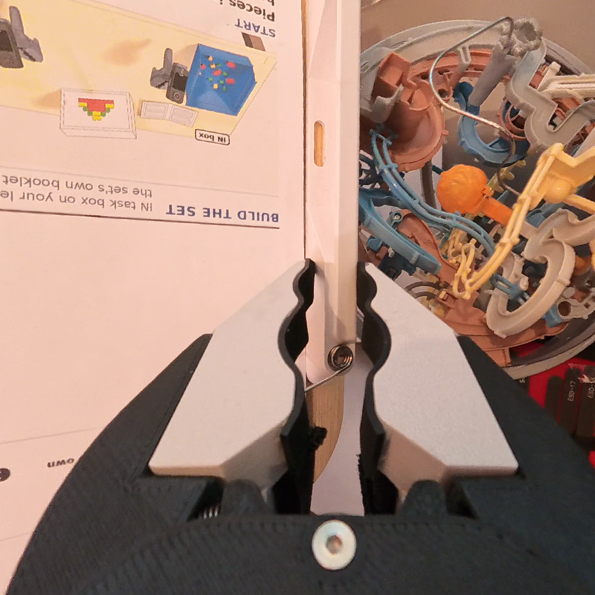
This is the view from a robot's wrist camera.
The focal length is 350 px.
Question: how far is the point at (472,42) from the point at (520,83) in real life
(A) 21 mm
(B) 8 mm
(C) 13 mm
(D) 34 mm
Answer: (D) 34 mm

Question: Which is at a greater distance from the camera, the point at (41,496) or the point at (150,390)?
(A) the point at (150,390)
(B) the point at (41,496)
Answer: (B) the point at (41,496)

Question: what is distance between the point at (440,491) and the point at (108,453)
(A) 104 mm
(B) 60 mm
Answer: (B) 60 mm

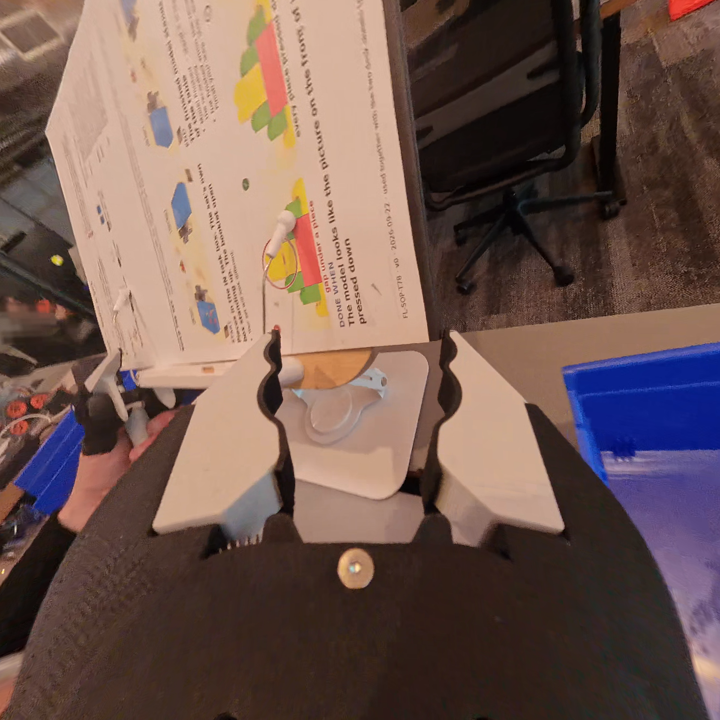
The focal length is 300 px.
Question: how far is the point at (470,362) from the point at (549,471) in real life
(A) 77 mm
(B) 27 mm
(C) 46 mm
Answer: (C) 46 mm

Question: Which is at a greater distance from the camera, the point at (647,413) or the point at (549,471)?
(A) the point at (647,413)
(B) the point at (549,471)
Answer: (A) the point at (647,413)

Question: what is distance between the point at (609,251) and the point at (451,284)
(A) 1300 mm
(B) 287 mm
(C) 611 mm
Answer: (C) 611 mm

